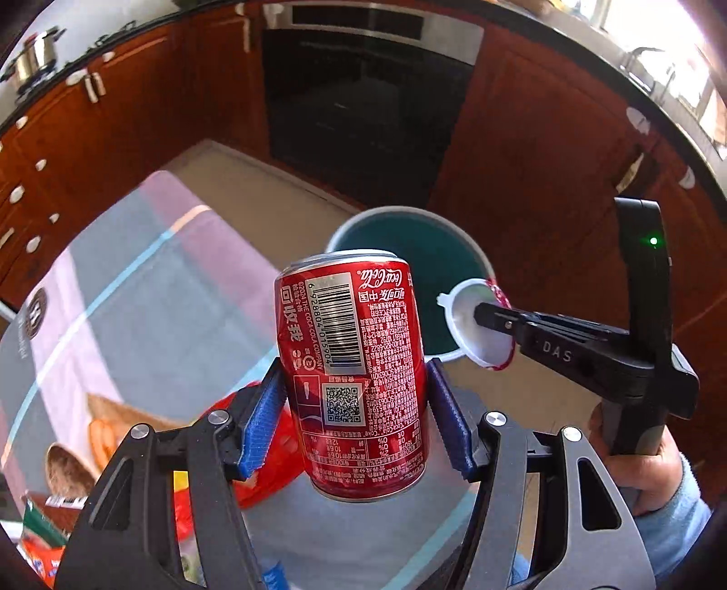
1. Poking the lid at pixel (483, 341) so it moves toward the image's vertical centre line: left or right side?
right
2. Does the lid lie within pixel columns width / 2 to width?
yes
